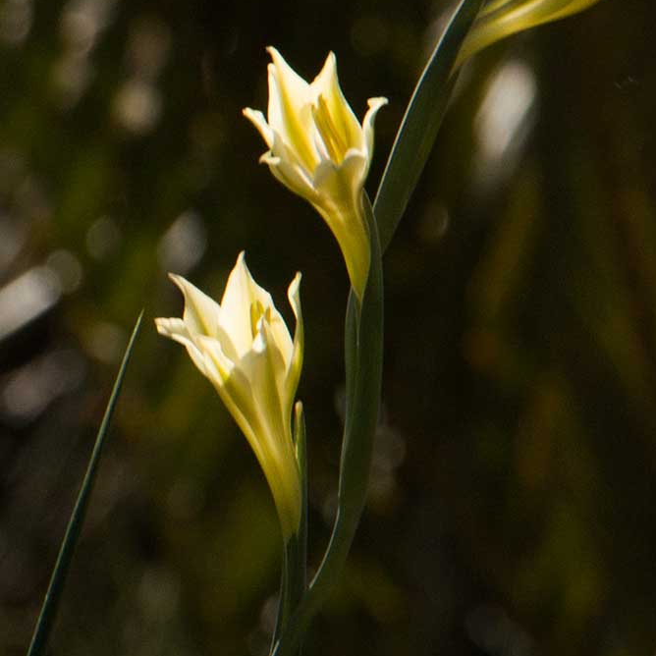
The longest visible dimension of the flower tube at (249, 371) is 53 millimetres.
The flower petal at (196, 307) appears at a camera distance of 331 millimetres.
